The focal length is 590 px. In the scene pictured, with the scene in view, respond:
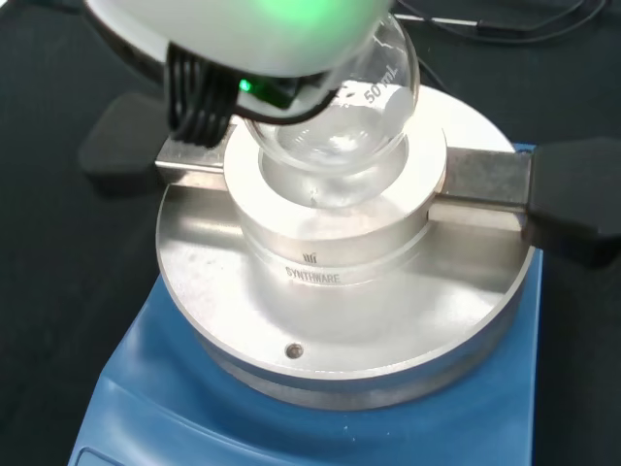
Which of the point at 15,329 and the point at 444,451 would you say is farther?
the point at 15,329

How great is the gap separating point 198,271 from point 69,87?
271 mm

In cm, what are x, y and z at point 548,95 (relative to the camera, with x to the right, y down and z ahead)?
(15.2, -8.9, 38.6)

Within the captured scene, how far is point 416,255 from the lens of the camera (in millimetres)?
207

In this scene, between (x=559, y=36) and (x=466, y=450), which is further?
(x=559, y=36)

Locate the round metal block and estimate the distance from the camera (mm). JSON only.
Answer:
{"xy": [330, 243], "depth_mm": 189}

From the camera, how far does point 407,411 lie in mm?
209

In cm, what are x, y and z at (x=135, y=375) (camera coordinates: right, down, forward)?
(-6.8, 5.4, 22.7)

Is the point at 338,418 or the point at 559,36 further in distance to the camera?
the point at 559,36

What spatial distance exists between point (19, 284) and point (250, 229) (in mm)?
187

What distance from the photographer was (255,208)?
0.641ft

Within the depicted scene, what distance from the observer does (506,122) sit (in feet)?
1.222

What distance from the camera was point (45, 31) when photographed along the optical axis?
462 millimetres

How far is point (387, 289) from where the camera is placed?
202mm

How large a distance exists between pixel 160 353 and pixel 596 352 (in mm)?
194

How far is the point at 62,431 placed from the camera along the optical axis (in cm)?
27.4

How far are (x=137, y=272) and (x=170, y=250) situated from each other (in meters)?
0.111

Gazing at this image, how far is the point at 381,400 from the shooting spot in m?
0.202
